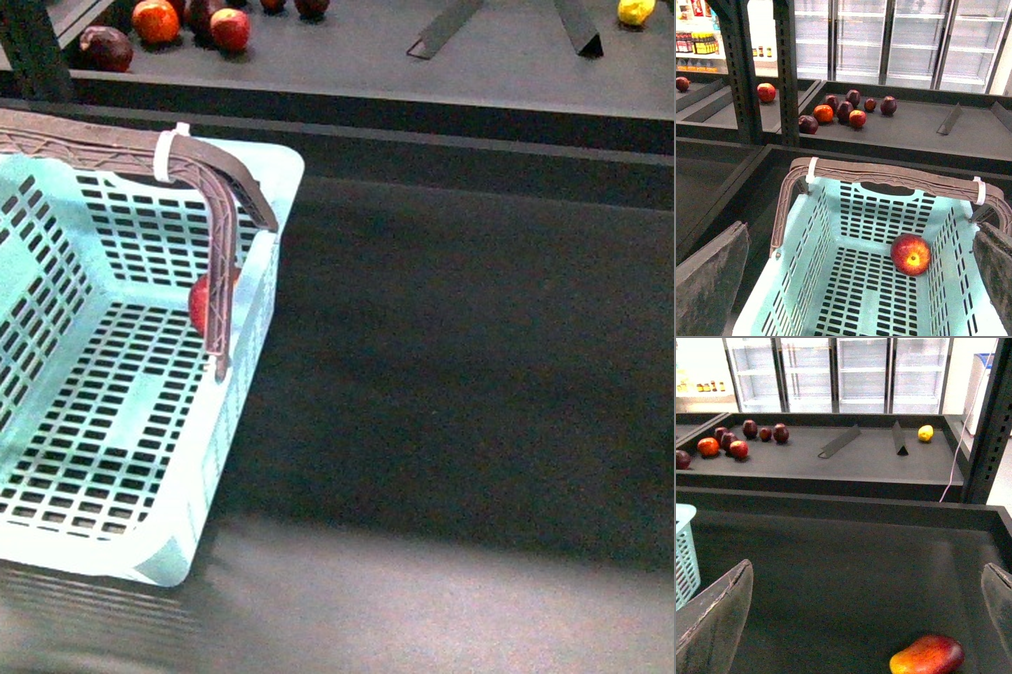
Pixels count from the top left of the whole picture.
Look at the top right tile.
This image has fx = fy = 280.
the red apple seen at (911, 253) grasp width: 0.076 m
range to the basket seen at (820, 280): 0.541 m
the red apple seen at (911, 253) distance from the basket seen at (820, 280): 0.183 m
